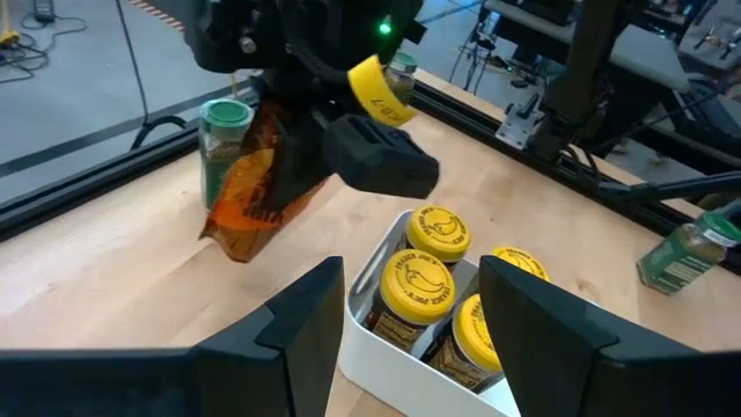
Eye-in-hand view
By how much should the gripper move forward to bring its tips level with the packet seen at (250,190)? Measure in meters. Answer in JSON. -> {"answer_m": 0.127}
How should I move — left/right, up/down — so the gripper aims at the jars seen at (423,284)? Measure in meters. Answer in JSON. Use signs: + is left and up. -> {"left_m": -0.020, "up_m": -0.067}
lateral offset of the packet seen at (250,190) from the gripper fingers? Measure in meters. Answer in JSON. Positive means left. -> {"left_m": 0.087}
how far ahead along the gripper direction is the upright green-lidded jar seen at (222,151)
Measure in meters. Answer in JSON. -> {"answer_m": 0.222}
how far forward must the claw go to be level with the jars seen at (423,284)
Measure in meters. Answer in JSON. -> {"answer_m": 0.108}
hmm, the upright green-lidded jar seen at (222,151)... left of my hand or right? Answer in JSON. -> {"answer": "left"}
